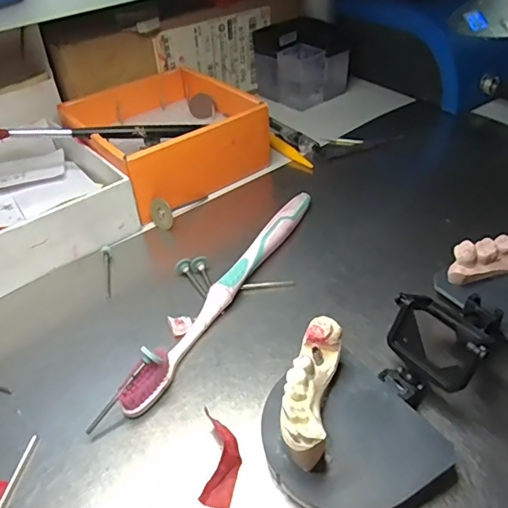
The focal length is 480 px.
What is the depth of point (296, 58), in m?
0.442
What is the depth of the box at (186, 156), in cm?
37.5
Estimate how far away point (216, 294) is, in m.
0.260
